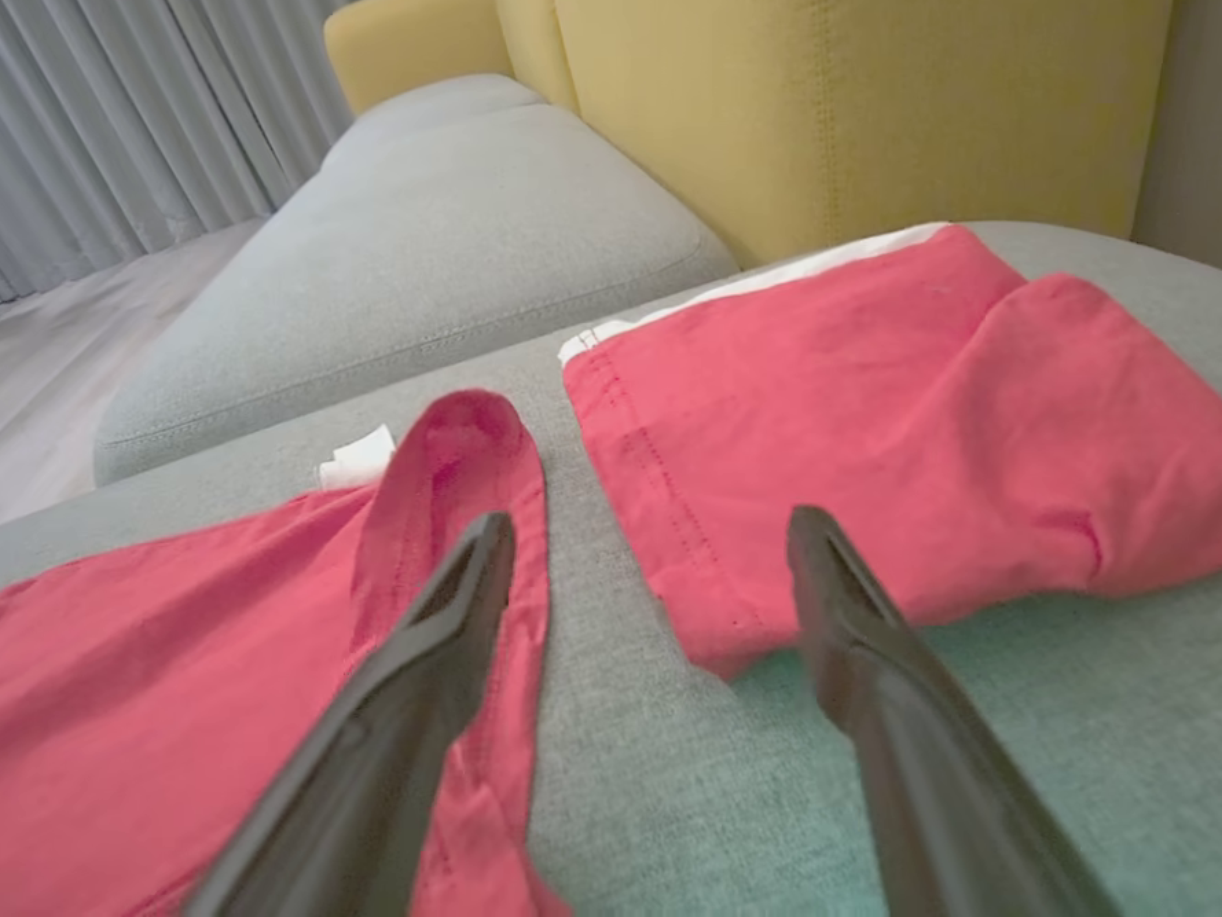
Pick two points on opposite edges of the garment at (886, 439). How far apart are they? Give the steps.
Actual size ≈ 15.4 cm
Endpoints: (610, 496), (1197, 376)
Size in pixels = √((1197 − 610)² + (496 − 376)²) = 599 px
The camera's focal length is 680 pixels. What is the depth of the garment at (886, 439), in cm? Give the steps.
Distance from the camera = focal length × actual size / size in pixels = 680 × 15.4 / 599 = 17.5 cm
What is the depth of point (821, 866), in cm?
12.6
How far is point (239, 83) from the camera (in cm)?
289.4
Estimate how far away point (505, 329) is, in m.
0.52
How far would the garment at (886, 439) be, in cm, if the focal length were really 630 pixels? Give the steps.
Distance from the camera = focal length × actual size / size in pixels = 630 × 15.4 / 599 = 16.2 cm
